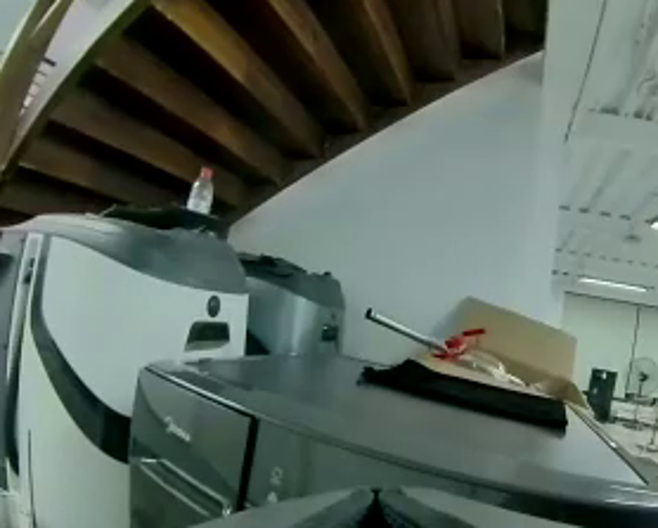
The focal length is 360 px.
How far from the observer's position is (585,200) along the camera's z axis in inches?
128.35

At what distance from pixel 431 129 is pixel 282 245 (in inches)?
39.90

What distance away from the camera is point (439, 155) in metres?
1.763

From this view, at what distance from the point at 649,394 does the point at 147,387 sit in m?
7.086

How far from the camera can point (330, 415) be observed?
35.0cm

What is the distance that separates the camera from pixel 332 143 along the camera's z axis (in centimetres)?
196.2

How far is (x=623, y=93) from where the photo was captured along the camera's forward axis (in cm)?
171.3

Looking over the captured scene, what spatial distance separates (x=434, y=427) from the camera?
1.173 feet

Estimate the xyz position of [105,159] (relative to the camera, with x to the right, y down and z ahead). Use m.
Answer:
(-1.009, -0.486, 1.503)

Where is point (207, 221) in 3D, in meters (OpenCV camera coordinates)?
(-0.300, -0.108, 0.877)

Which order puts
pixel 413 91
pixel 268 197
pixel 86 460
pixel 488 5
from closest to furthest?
pixel 86 460 < pixel 488 5 < pixel 413 91 < pixel 268 197

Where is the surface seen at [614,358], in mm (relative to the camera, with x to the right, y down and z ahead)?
(4821, 1501, 4792)

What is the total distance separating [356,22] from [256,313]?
121.1cm

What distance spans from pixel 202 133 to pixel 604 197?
12.096 ft

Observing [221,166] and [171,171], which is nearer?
[171,171]

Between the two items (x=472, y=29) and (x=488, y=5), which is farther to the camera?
(x=472, y=29)

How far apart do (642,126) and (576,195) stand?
4.658 feet

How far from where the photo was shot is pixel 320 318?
1421mm

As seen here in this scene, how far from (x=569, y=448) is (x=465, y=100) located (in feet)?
6.078

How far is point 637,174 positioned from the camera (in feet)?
8.073

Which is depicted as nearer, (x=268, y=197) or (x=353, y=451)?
(x=353, y=451)

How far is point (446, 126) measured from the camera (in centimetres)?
176.9

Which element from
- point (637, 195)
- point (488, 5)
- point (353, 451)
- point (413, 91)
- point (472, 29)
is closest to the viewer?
point (353, 451)
